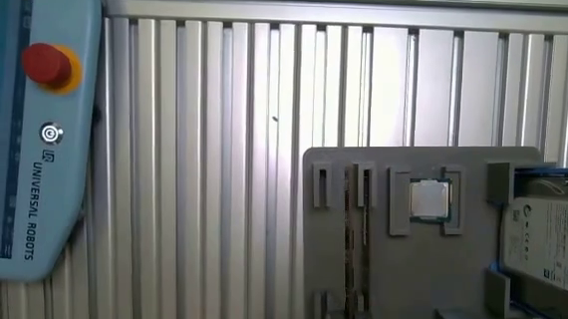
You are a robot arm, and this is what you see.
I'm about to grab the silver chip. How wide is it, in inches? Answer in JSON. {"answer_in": 1.3}
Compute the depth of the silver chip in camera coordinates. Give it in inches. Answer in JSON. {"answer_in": 13.1}
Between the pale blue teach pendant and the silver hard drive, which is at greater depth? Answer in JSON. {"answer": "pale blue teach pendant"}
